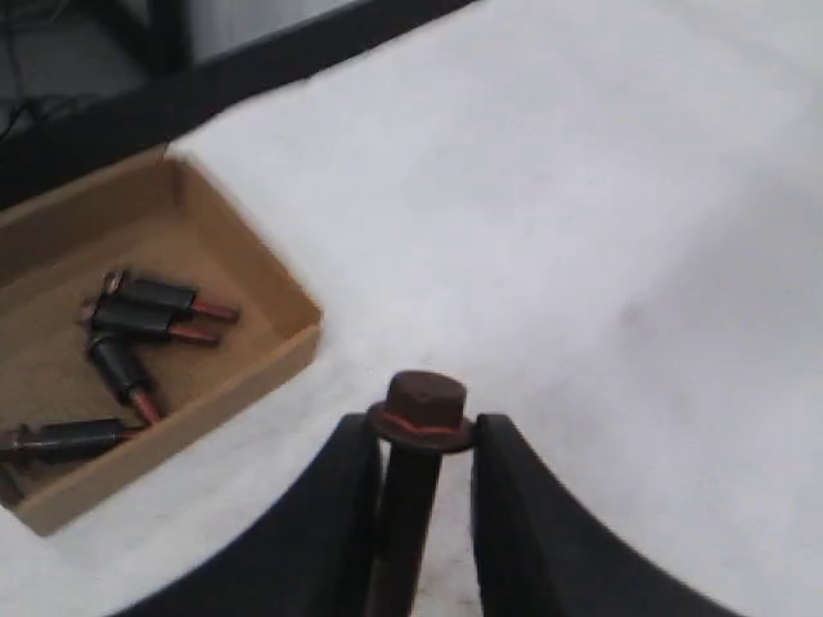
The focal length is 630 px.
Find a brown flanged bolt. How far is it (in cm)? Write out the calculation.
Pixel: (425, 424)
Opposite edges: (420, 372), (420, 570)
Size in the image = 570 - 372 = 198 px
Actual size ≈ 3.5 cm
Depth = focal length · actual size / size in the image = 630 · 3.5 / 198 = 11.1 cm
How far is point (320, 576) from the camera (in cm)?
6.7
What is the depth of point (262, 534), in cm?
7.6
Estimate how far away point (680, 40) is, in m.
0.579
